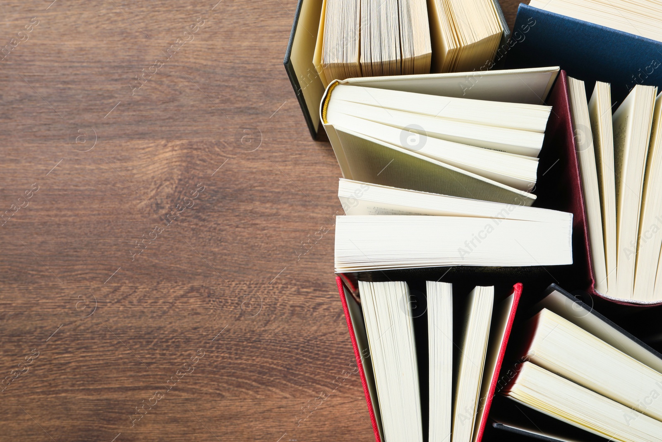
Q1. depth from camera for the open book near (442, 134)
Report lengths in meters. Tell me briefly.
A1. It's roughly 0.300 metres from the lens.

